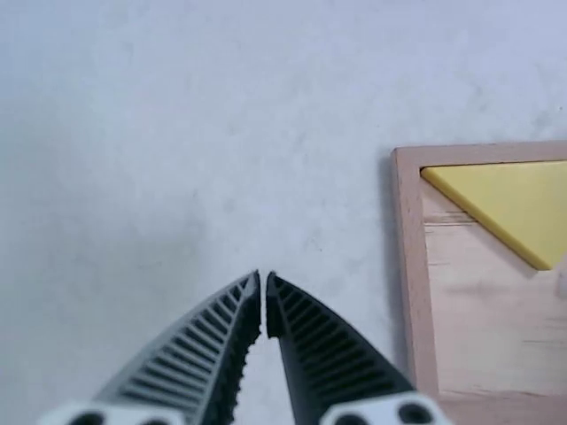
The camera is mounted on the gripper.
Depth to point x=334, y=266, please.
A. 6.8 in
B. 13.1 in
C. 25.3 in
A

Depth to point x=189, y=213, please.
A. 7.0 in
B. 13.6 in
A

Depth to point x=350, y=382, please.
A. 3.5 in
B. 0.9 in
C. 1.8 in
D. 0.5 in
A

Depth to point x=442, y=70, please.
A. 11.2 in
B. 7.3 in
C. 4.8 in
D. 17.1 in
B

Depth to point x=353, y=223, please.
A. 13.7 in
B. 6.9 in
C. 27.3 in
B

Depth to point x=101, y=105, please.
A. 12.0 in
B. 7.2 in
B

